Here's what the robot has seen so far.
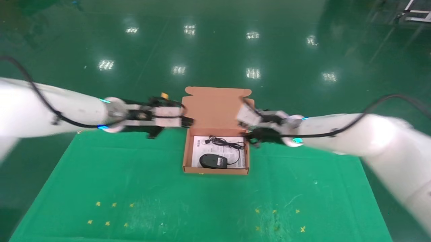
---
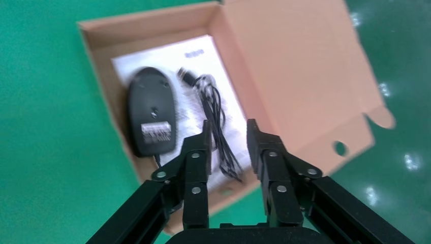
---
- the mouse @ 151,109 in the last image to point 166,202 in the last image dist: 0.199 metres
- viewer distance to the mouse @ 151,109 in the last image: 0.275 metres
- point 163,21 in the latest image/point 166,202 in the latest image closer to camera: point 166,202 in the latest image
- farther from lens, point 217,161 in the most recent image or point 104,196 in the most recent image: point 217,161 in the most recent image
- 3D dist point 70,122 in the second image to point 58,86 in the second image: 0.046 metres
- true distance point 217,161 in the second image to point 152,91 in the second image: 0.129 metres
